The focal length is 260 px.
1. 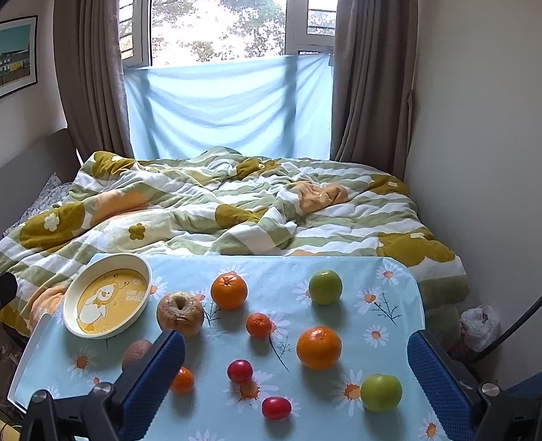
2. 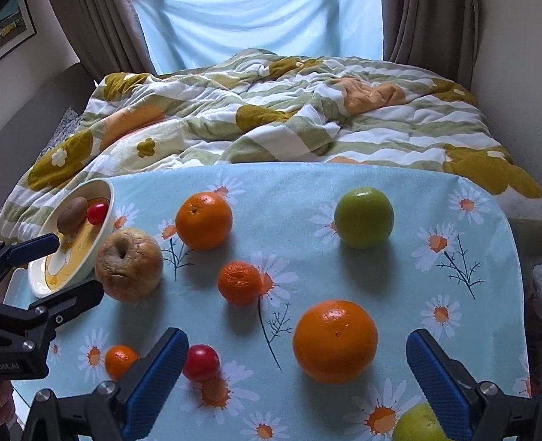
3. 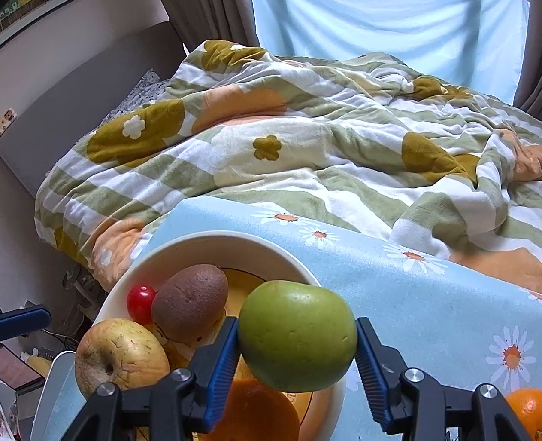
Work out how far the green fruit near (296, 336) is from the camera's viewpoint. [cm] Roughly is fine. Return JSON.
{"value_cm": 8}
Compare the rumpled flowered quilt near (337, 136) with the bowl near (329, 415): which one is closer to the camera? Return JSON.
{"value": "bowl"}
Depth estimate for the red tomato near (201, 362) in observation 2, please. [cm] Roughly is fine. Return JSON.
{"value_cm": 17}
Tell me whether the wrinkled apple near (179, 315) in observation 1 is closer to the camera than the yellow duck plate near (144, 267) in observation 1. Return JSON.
{"value": true}
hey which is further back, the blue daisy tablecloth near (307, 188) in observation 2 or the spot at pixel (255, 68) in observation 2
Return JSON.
{"value": "spot at pixel (255, 68) in observation 2"}
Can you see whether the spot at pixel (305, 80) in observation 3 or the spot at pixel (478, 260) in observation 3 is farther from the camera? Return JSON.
{"value": "spot at pixel (305, 80) in observation 3"}
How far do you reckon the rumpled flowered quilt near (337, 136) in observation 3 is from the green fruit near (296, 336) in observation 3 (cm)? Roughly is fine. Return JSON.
{"value_cm": 54}
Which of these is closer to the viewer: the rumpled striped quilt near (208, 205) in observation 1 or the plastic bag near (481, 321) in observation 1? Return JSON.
{"value": "plastic bag"}
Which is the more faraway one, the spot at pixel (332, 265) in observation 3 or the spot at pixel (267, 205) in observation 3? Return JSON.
{"value": "spot at pixel (267, 205) in observation 3"}
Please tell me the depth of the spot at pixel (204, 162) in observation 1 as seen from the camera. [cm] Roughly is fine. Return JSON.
{"value_cm": 134}
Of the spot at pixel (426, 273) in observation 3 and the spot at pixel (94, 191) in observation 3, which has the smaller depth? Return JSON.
{"value": "spot at pixel (426, 273) in observation 3"}
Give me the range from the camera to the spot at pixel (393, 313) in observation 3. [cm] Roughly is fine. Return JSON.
{"value_cm": 17}
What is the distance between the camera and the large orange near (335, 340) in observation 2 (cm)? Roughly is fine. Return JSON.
{"value_cm": 14}
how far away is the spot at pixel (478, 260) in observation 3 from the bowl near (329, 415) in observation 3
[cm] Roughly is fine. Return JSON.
{"value_cm": 37}
